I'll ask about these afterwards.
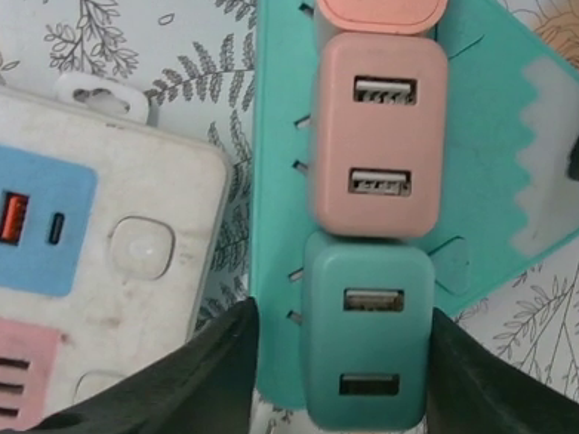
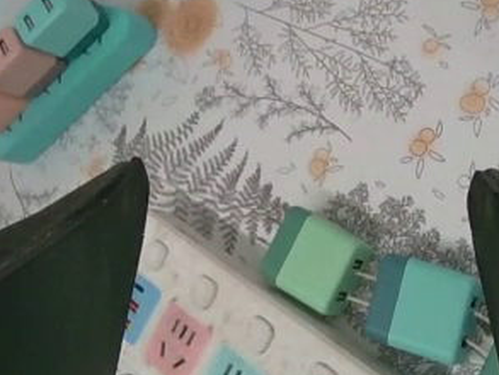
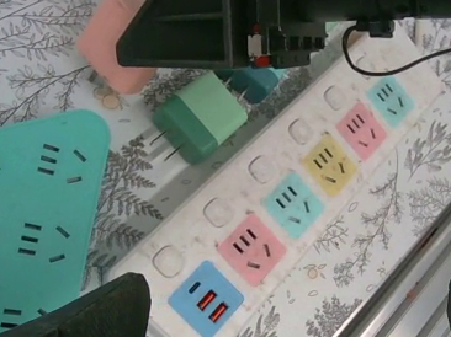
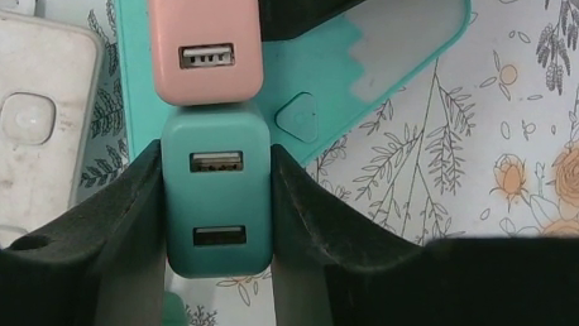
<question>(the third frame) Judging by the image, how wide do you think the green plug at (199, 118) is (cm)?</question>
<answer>5.0</answer>
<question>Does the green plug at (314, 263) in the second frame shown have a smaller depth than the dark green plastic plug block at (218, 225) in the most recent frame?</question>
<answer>No.</answer>
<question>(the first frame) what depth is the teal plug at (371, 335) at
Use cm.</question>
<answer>12.2</answer>
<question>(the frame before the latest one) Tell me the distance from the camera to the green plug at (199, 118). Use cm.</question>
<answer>29.6</answer>
